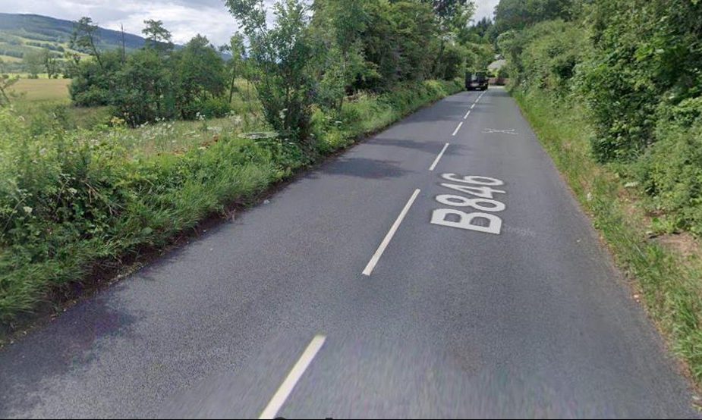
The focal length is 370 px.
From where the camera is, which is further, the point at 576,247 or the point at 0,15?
the point at 0,15

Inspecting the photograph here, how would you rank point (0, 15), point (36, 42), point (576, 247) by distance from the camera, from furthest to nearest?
point (36, 42) > point (0, 15) > point (576, 247)

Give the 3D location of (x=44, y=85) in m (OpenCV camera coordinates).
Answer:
(-27.71, -11.28, 33.16)

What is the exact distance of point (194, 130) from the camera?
30.7 ft

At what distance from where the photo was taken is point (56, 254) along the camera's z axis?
12.7 ft

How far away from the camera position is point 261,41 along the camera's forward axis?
360 inches

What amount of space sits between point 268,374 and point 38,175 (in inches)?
139

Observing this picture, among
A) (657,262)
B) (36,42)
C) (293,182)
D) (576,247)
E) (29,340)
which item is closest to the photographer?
(29,340)

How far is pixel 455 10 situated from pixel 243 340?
47.8m

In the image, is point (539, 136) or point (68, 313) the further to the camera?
point (539, 136)

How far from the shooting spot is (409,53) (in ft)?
77.8

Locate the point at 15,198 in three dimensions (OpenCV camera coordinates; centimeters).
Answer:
(-337, -12, 369)

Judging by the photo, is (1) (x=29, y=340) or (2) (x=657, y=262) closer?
(1) (x=29, y=340)

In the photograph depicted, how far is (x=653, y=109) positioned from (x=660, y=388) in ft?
20.9

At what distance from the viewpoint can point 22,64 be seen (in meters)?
7.27

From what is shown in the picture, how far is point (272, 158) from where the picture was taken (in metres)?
8.58

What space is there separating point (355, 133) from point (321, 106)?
1887mm

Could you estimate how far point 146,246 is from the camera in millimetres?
4766

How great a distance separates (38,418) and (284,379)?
1.61m

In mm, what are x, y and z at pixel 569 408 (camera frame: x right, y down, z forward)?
(1501, 1363, 2520)

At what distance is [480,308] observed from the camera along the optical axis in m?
3.70

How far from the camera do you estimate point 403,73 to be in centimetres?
2384

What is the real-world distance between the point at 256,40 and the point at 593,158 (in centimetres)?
853
